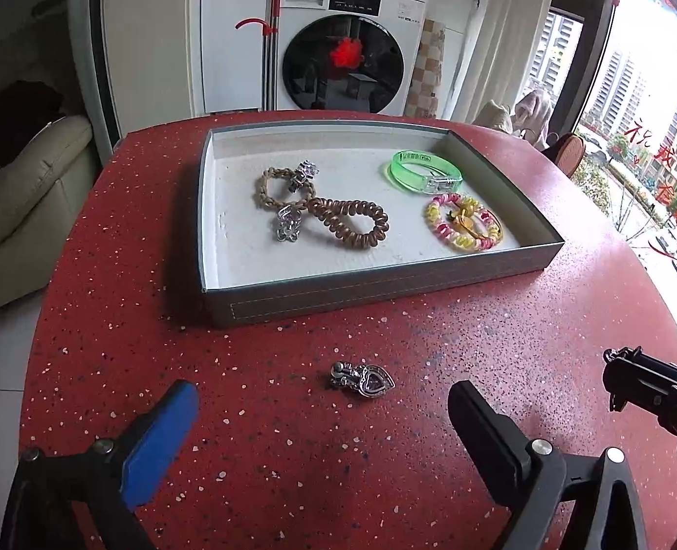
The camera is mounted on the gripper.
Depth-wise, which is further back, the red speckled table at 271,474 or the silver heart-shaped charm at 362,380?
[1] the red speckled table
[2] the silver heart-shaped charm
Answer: 2
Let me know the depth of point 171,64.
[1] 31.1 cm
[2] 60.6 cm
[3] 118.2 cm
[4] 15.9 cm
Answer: 2
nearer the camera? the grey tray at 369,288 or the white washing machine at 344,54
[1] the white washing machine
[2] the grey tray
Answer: 2
